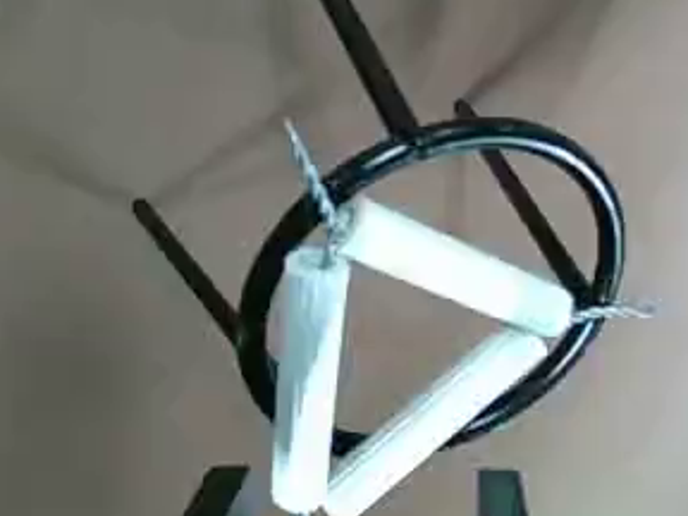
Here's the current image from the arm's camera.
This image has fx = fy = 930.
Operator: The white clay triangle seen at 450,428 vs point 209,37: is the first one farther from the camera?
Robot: no
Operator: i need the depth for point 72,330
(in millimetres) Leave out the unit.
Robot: 313
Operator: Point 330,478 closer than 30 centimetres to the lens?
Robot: yes
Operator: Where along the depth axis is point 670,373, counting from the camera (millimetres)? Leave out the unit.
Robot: 433
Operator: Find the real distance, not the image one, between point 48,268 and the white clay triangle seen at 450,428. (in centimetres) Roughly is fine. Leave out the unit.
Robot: 16
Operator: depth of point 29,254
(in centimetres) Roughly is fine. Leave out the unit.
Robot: 29
